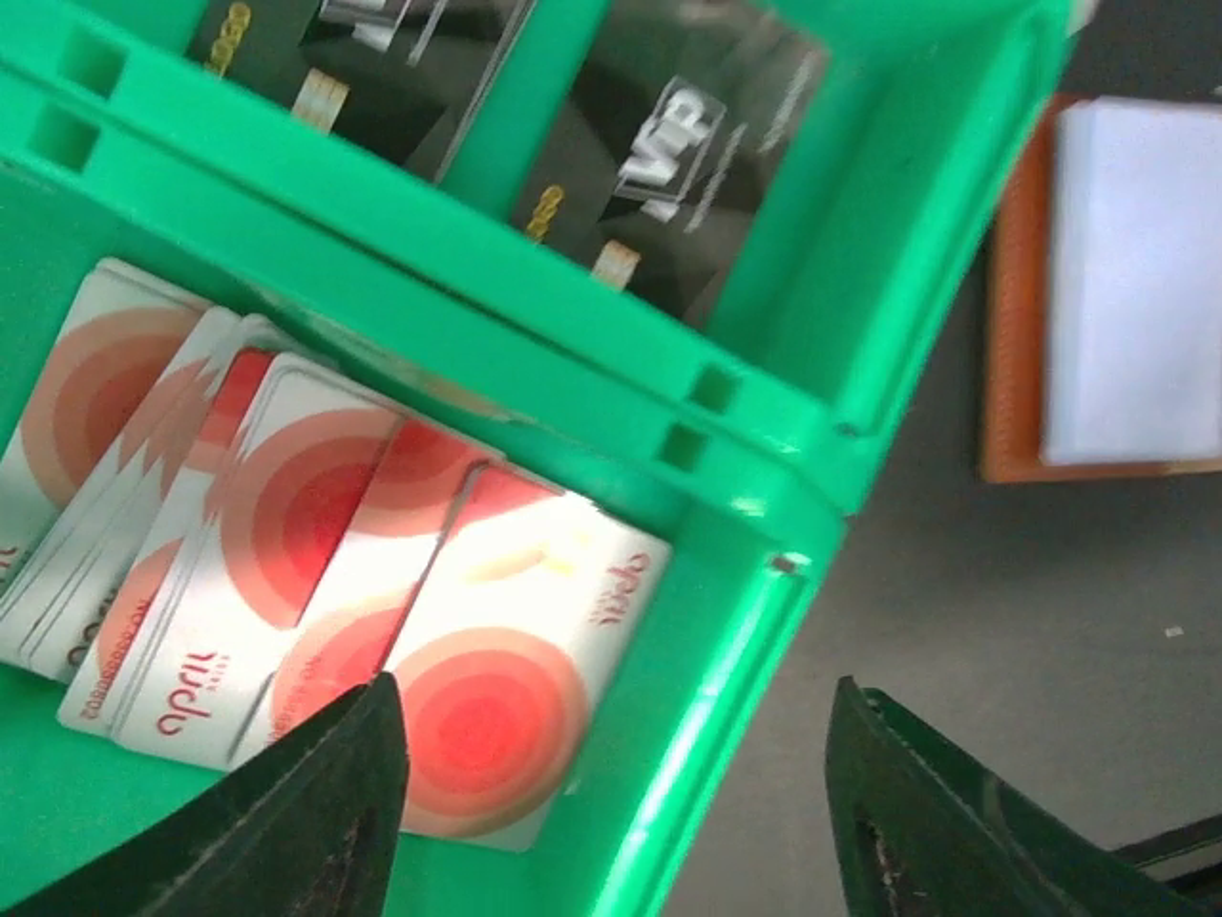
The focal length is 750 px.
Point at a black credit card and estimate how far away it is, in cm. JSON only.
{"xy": [676, 125], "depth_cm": 18.1}
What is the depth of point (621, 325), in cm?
11.1
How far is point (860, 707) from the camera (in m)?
0.083
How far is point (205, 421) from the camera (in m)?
0.152
